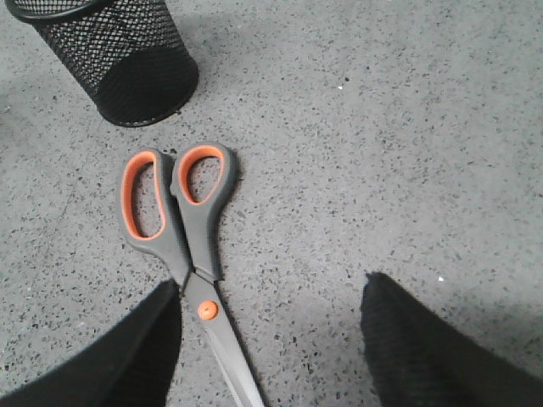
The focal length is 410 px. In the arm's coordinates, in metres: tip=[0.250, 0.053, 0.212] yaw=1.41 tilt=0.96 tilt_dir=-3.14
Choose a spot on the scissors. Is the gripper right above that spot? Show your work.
Scissors: at (189, 253)
Going straight down, the gripper lands at: (327, 372)
Offset right in the image ≈ -0.072 m
Offset up in the image ≈ 0.067 m
Image right, in the arm's axes = (cos(yaw), sin(yaw)) = (cos(1.41), sin(1.41)) = (0.160, 0.987)
Image up, in the arm's axes = (-sin(yaw), cos(yaw)) = (-0.987, 0.160)
Move = offset right × image right + offset up × image up = -0.072 × (0.160, 0.987) + 0.067 × (-0.987, 0.160) = (-0.078, -0.060) m
Goal = tip + move = (0.250, 0.053) + (-0.078, -0.060) = (0.172, -0.007) m
Distance to move = √((-0.078)² + (-0.060)²) = 0.098 m
Lined up (within 0.02 m)? 0.098 ≥ 0.02, so no
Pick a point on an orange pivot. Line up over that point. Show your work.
Orange pivot: at (208, 309)
Going straight down, the gripper lands at: (327, 372)
Offset right in the image ≈ -0.058 m
Offset up in the image ≈ 0.033 m
Image right, in the arm's axes = (cos(yaw), sin(yaw)) = (cos(1.41), sin(1.41)) = (0.160, 0.987)
Image up, in the arm's axes = (-sin(yaw), cos(yaw)) = (-0.987, 0.160)
Move = offset right × image right + offset up × image up = -0.058 × (0.160, 0.987) + 0.033 × (-0.987, 0.160) = (-0.042, -0.052) m
Goal = tip + move = (0.250, 0.053) + (-0.042, -0.052) = (0.208, 0.001) m
Distance to move = √((-0.042)² + (-0.052)²) = 0.067 m
Lined up before moving (within 0.02 m)? 0.067 ≥ 0.02, so no
